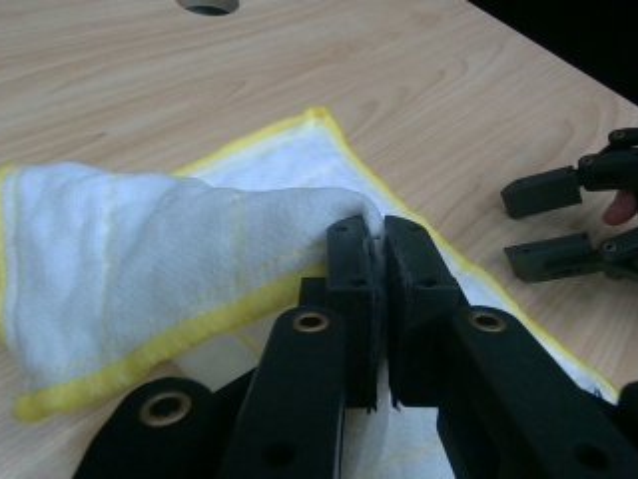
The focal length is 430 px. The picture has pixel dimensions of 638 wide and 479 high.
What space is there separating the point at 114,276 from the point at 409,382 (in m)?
0.109

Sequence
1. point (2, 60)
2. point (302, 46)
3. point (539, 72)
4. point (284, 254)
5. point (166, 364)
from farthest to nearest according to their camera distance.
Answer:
1. point (539, 72)
2. point (302, 46)
3. point (2, 60)
4. point (166, 364)
5. point (284, 254)

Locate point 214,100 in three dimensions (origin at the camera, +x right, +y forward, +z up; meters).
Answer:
(-0.066, 0.278, 0.088)

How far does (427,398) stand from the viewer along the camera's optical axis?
0.266ft

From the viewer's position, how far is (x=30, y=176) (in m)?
0.171

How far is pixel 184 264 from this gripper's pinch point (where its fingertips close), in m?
0.064

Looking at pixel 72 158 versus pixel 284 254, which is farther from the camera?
pixel 72 158

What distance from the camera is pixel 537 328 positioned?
0.213m

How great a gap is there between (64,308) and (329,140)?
17.1 cm

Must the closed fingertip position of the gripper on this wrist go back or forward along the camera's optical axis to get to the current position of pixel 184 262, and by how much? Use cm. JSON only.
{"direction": "forward", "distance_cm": 2.9}

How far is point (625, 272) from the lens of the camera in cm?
19.3

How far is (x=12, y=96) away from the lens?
0.821 ft

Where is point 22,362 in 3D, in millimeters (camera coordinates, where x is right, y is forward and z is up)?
(-96, 142, -40)

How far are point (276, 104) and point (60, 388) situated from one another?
210 mm

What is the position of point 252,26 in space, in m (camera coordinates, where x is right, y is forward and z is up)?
(-0.052, 0.340, 0.166)

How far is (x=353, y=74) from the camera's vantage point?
323 millimetres

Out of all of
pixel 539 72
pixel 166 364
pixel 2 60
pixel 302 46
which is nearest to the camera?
pixel 166 364

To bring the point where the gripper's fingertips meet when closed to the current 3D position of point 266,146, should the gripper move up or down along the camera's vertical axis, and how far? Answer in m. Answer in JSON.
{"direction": "up", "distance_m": 0.061}

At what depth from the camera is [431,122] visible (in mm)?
306

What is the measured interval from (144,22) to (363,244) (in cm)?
30.4

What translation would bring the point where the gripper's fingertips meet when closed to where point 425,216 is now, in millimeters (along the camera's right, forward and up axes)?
(49, 137, 21)

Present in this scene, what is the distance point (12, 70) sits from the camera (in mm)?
263

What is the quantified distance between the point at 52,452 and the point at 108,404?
22 mm

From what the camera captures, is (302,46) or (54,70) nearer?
(54,70)

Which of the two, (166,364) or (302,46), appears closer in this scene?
(166,364)

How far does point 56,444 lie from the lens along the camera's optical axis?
0.154 metres

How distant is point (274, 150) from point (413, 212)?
0.088 meters
